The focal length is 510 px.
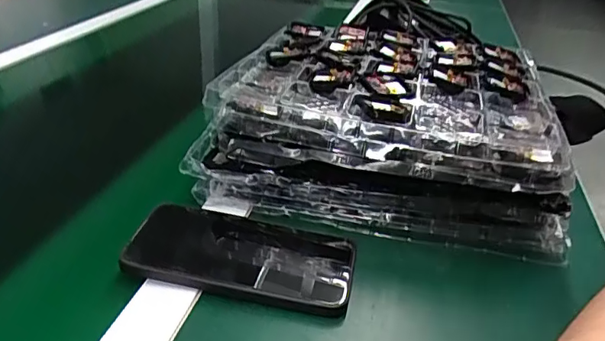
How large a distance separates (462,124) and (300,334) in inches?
8.50

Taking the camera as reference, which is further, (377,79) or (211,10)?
(211,10)

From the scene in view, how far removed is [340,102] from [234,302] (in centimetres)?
18.6

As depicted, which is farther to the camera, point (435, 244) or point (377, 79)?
point (377, 79)

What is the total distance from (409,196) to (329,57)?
0.584ft

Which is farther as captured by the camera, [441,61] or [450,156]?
[441,61]

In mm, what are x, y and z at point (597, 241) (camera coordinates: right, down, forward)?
(230, 55, 398)

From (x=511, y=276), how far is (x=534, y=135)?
11.3 centimetres

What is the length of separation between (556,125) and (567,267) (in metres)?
0.111

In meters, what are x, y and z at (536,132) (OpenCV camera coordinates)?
(0.189, -0.030, 0.411)

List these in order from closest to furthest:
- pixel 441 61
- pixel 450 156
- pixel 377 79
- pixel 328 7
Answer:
pixel 450 156
pixel 377 79
pixel 441 61
pixel 328 7

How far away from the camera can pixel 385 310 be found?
352mm

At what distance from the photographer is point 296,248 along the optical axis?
446 millimetres

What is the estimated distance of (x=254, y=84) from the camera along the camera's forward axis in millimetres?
466

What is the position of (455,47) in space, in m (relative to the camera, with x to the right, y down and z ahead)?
(0.163, -0.131, 0.544)

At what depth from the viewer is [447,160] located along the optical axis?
383 millimetres

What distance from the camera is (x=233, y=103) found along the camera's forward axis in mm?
429

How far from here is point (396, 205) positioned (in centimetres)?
40.4

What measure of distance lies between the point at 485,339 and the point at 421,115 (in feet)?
0.600

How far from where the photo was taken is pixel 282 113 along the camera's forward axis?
0.415 meters

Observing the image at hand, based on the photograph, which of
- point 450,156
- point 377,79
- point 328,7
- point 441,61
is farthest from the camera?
point 328,7

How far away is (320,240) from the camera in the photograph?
432 mm

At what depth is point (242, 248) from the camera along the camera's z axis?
470 millimetres
